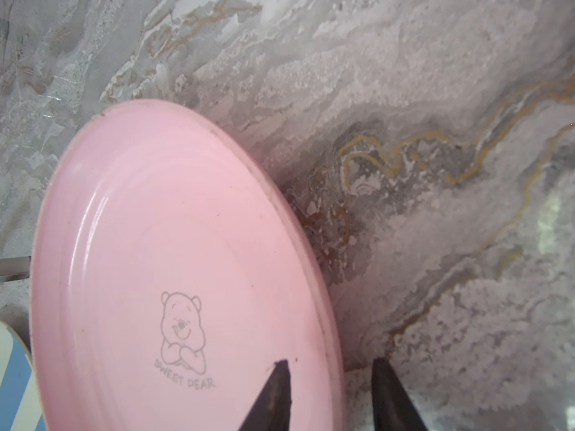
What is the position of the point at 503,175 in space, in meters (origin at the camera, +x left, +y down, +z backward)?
(-0.065, -0.011, -0.075)

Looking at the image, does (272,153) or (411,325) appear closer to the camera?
(411,325)

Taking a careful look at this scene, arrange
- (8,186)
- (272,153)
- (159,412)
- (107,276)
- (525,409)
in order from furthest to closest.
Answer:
(8,186) → (107,276) → (159,412) → (272,153) → (525,409)

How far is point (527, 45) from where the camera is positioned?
0.07 m

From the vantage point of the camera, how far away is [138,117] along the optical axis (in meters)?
0.14

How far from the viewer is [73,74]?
219mm

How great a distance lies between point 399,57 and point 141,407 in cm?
20.8

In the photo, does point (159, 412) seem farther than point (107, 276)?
No

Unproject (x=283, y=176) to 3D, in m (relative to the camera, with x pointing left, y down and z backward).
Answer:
(0.001, -0.015, -0.120)

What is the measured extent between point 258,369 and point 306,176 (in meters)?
0.08

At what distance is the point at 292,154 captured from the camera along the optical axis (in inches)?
4.64

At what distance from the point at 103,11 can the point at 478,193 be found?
23.6 cm

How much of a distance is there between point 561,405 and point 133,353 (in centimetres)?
19.6

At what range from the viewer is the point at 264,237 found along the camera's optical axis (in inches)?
4.71

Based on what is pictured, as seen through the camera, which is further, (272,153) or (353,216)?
(272,153)

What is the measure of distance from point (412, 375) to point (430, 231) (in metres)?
0.05

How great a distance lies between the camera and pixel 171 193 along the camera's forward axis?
14.9 centimetres

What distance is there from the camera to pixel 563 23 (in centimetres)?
6.6

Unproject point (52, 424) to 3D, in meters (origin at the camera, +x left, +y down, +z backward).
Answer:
(0.128, 0.109, -0.179)

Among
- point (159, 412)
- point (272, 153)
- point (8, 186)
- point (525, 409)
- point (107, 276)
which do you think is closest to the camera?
point (525, 409)

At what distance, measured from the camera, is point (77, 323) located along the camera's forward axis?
0.19 meters

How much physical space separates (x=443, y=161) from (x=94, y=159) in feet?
0.55

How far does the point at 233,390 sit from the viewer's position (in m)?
0.13
